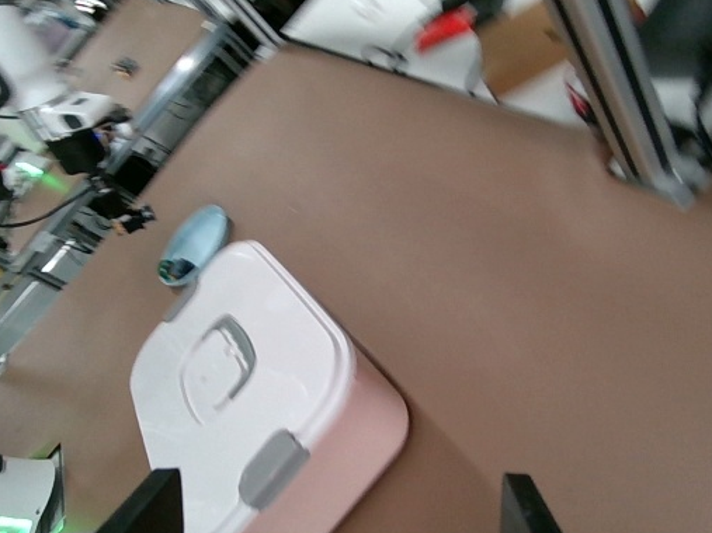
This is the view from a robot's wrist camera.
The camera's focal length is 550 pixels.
- farther from camera: point (219, 300) or point (339, 497)?
= point (219, 300)
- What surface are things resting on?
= They are on a plain brown surface.
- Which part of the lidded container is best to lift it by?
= Handle
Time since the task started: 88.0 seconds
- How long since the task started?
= It has been 88.0 seconds since the task started.
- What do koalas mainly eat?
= Eucalyptus leaves
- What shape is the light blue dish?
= Oval
